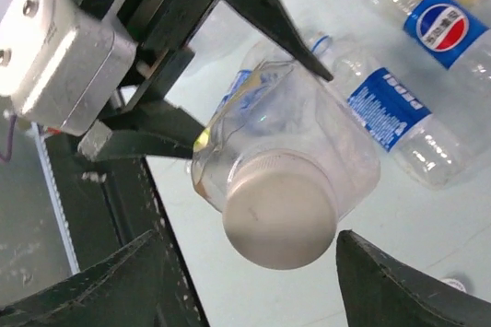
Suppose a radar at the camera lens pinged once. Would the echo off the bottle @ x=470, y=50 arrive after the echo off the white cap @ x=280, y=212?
Yes
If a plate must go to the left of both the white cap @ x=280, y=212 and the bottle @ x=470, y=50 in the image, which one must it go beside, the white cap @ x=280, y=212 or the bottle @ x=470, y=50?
The white cap
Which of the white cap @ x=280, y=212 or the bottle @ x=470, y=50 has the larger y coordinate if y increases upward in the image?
The bottle
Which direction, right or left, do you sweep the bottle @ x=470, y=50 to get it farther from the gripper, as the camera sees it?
Right
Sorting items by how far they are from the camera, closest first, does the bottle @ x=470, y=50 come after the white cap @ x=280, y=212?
Yes
